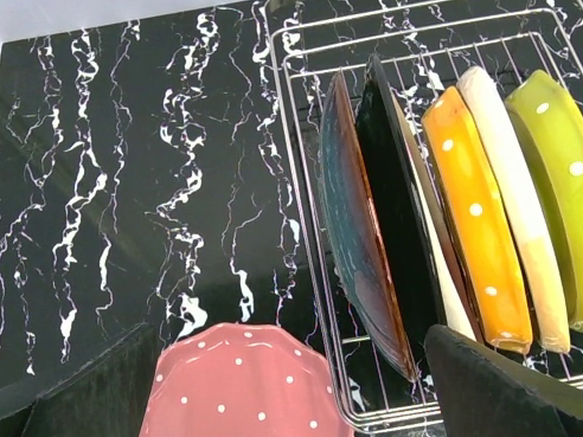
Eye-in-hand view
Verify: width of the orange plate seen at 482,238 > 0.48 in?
Yes
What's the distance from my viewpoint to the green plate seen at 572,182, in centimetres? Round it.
Somewhere near 25 cm.
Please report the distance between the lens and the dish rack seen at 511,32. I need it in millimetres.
Depth: 534 mm.
